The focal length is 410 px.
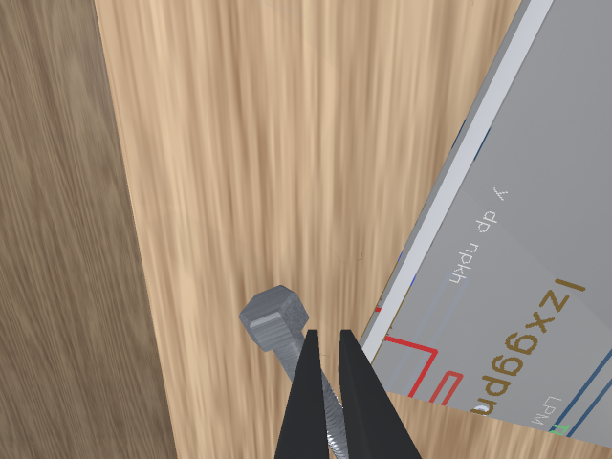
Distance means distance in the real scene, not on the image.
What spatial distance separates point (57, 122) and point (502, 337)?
114.0cm

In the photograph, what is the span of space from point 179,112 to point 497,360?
13.0cm

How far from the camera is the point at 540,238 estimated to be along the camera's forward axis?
0.12 metres

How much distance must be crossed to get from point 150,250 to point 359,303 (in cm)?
7.5

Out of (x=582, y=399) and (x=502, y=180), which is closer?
(x=502, y=180)

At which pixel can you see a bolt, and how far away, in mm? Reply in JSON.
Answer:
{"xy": [279, 332], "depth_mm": 128}

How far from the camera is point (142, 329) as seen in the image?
1238mm

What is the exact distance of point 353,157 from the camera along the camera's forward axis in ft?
0.41

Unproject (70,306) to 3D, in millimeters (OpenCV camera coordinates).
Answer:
(-697, 228, 1200)

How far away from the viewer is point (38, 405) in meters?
1.34

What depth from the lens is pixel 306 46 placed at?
0.374 ft

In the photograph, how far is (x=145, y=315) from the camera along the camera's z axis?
1.22 metres

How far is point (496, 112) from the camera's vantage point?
110 mm

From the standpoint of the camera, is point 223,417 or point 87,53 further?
point 87,53

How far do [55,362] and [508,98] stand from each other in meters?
1.51

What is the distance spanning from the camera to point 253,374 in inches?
6.21

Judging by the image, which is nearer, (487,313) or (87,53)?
(487,313)

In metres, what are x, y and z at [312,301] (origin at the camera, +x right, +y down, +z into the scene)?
(0.002, 0.026, 0.146)
